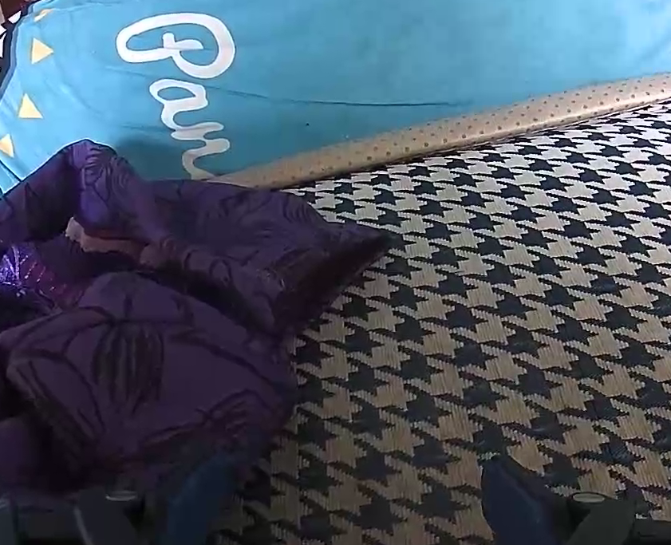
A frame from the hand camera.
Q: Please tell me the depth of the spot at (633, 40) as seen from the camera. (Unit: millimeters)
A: About 390 mm
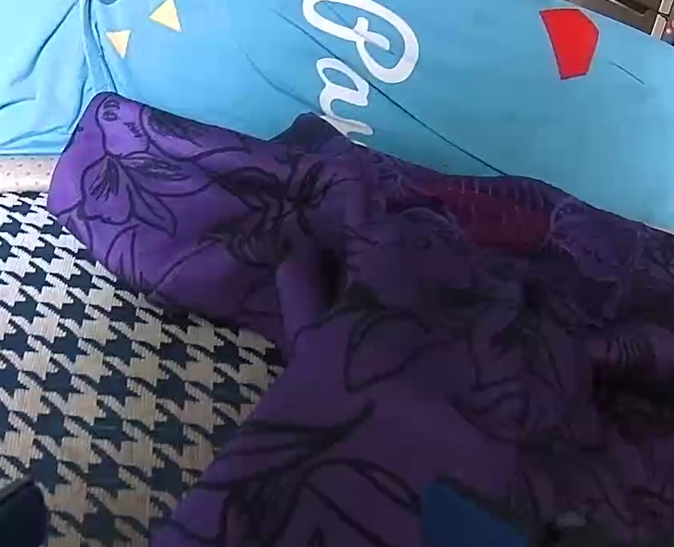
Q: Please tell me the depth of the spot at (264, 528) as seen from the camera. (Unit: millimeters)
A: About 145 mm
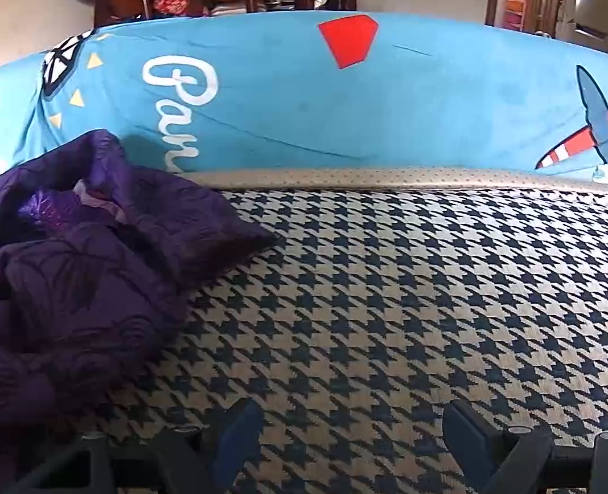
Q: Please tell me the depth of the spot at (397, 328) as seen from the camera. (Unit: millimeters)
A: About 275 mm
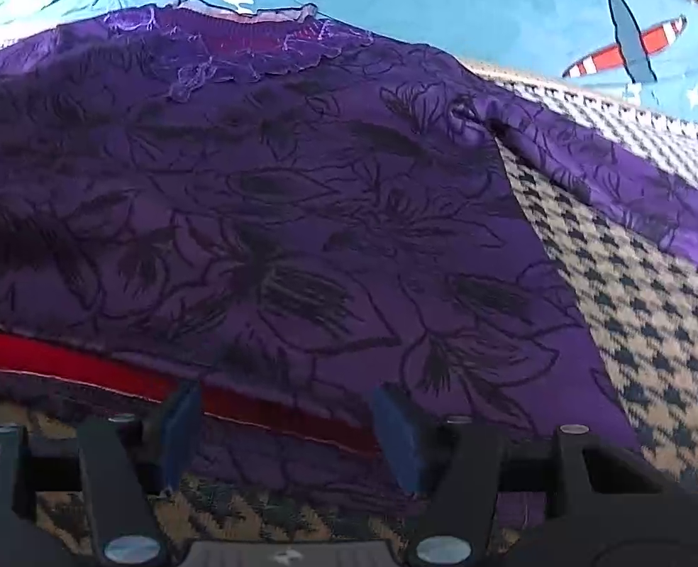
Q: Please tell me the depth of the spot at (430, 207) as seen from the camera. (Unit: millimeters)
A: About 302 mm
